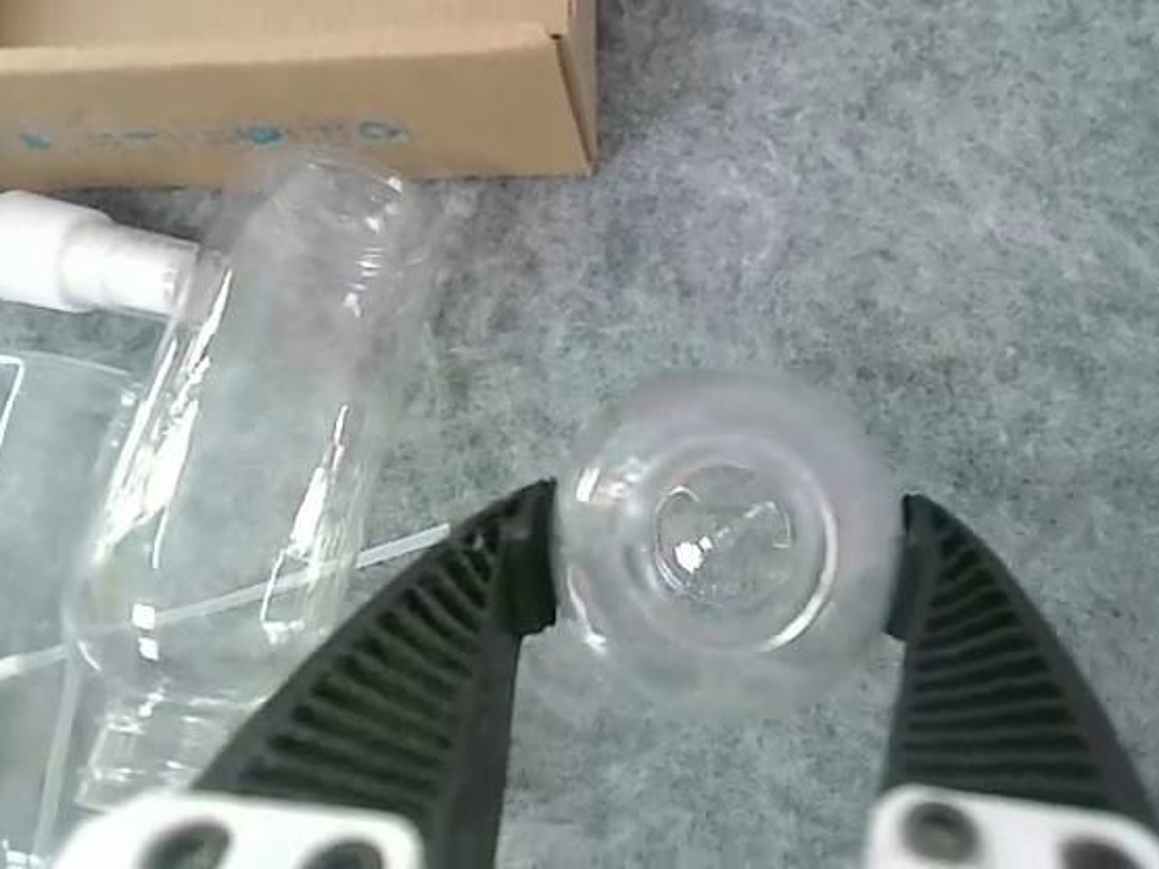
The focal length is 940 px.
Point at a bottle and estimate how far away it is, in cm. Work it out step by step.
Position in the image: (727, 533)
Endpoints: (556, 542), (899, 542)
Apparent span = 899 - 556 = 343 px
Real span: about 4.5 cm
Depth = focal length * real span / apparent span = 940 * 4.5 / 343 = 12.3 cm
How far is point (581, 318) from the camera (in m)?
0.20
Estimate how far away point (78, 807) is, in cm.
18.2
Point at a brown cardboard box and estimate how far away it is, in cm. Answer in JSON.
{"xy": [188, 17], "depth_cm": 22.2}
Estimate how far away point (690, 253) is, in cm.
20.2
